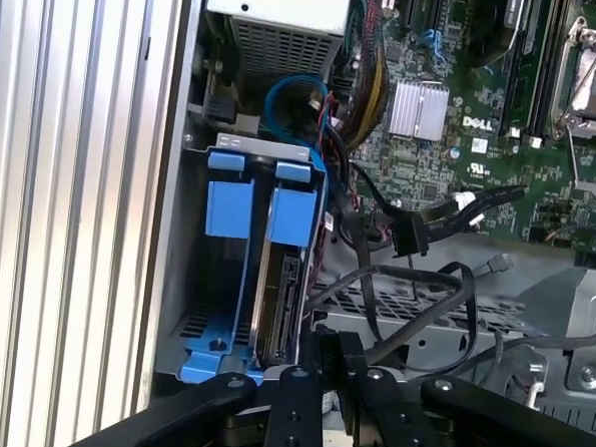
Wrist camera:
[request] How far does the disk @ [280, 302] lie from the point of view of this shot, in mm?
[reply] 199
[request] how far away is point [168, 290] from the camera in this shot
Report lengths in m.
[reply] 0.21
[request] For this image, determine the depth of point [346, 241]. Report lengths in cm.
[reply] 33
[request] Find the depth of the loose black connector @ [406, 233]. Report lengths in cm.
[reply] 15
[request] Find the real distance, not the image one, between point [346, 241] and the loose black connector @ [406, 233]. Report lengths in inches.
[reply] 7
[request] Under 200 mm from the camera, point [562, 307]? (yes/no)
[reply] No
